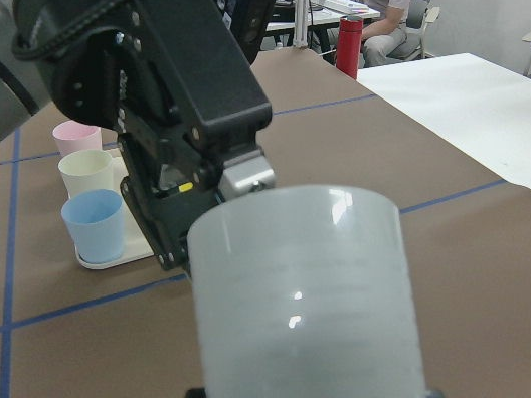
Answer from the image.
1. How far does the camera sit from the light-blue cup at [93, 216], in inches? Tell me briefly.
The light-blue cup at [93, 216] is at a depth of 25.5 inches.
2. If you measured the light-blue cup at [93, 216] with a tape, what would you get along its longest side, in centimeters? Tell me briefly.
Lengthwise, the light-blue cup at [93, 216] comes in at around 9.8 centimeters.
